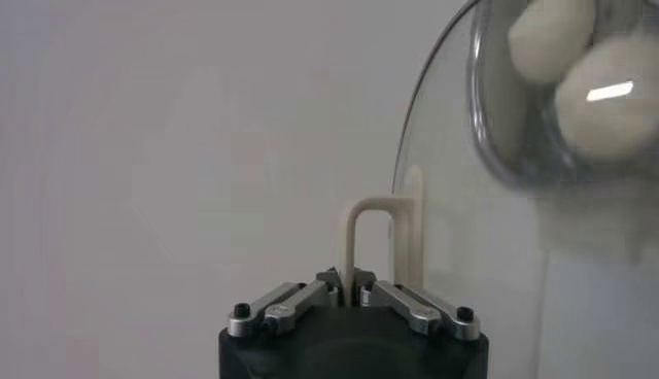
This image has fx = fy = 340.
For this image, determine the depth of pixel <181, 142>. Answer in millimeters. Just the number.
545

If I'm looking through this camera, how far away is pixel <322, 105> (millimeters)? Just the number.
530

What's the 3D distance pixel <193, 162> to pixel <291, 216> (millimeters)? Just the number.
182

